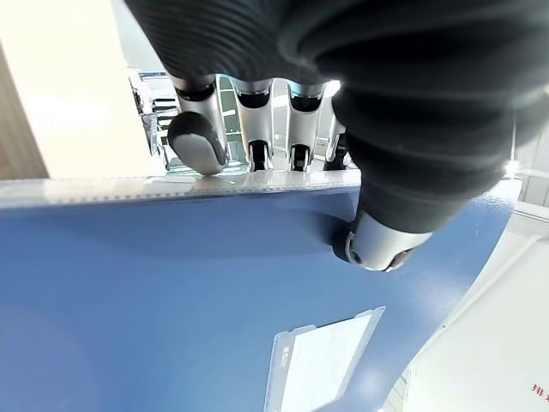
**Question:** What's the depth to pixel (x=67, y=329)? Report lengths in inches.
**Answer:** Looks like 4 in.

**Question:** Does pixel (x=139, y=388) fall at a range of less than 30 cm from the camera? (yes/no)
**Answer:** yes

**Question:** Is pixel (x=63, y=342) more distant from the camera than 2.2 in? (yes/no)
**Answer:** yes

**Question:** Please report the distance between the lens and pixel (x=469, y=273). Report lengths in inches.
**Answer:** 7 in, roughly.

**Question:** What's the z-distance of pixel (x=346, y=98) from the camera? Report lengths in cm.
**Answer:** Maybe 6 cm.

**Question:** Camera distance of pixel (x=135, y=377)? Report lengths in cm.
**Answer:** About 14 cm.

